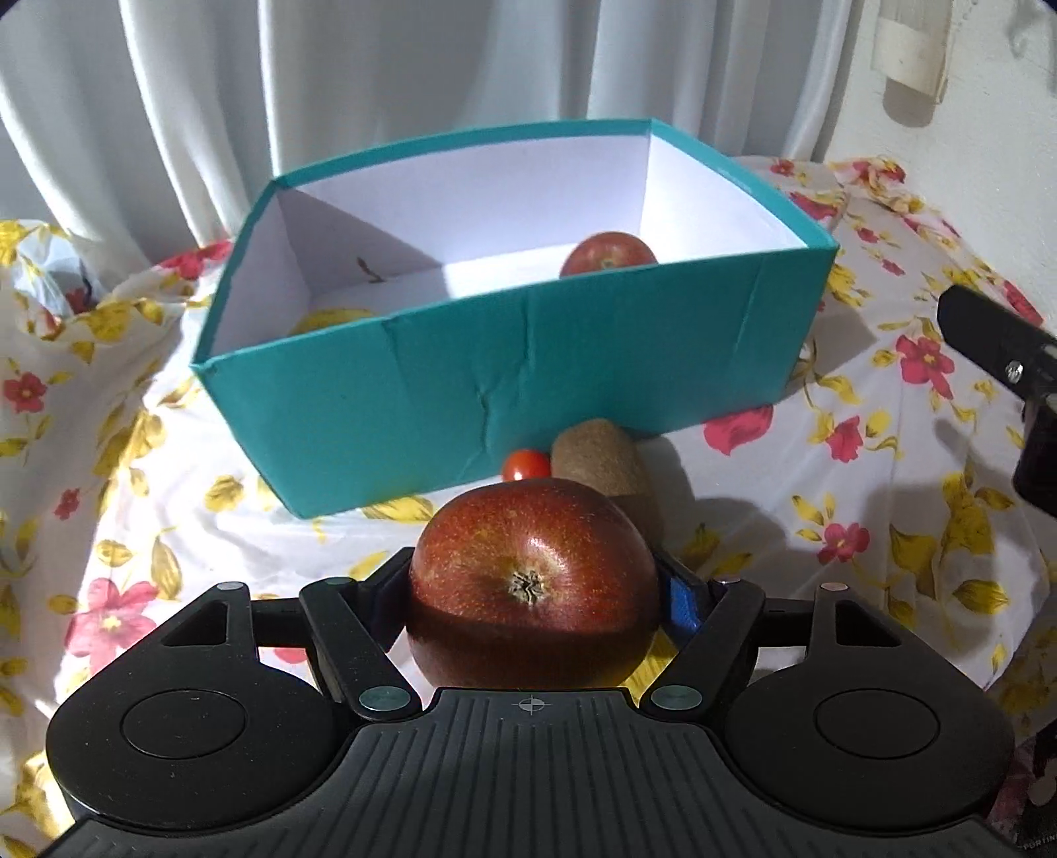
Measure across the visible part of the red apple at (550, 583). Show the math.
Real size: about 5.8 cm
Endpoints: (409, 580), (658, 587)
Size in the image = sqrt((658 - 409)^2 + (587 - 580)^2) = 249 px
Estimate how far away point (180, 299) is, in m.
0.364
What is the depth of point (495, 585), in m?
0.105
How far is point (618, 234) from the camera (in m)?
0.287
